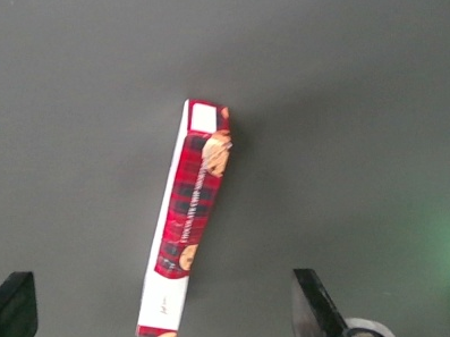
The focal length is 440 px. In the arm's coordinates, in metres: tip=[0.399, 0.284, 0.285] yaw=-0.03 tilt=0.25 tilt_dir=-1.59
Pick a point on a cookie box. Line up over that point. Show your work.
Cookie box: pixel (187, 218)
Where the gripper would land: (176, 66)
Error right in the picture ≈ 0.008 m
Error up in the picture ≈ -0.111 m
Picture right, in the arm's axes = (cos(yaw), sin(yaw)) = (cos(-0.03), sin(-0.03)) = (1.000, -0.030)
Picture up, in the arm's axes = (-sin(yaw), cos(yaw)) = (0.030, 1.000)
Move = error right × picture right + error up × picture up = 0.008 × (1.000, -0.030) + (-0.111) × (0.030, 1.000) = (0.005, -0.111) m
Target = tip + move = (0.399, 0.284) + (0.005, -0.111) = (0.404, 0.173) m
Distance to move = √(0.005² + (-0.111)²) = 0.111 m
Lined up already (within 0.02 m)? 0.111 ≥ 0.02, so no
